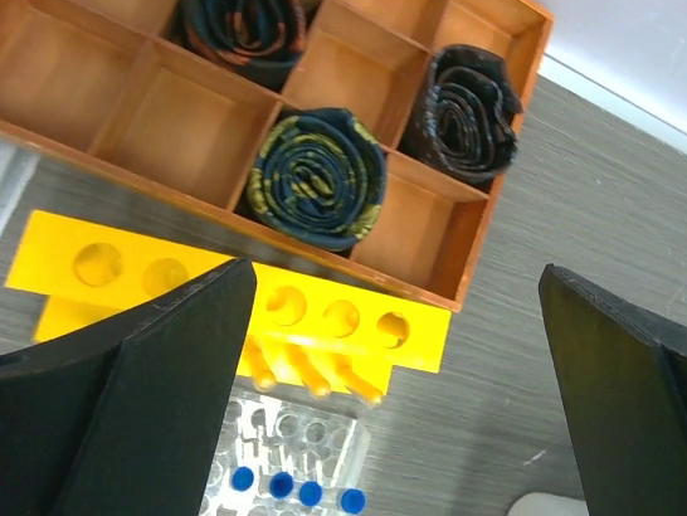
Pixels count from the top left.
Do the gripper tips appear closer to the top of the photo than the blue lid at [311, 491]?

yes

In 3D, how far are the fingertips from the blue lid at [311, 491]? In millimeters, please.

193 mm

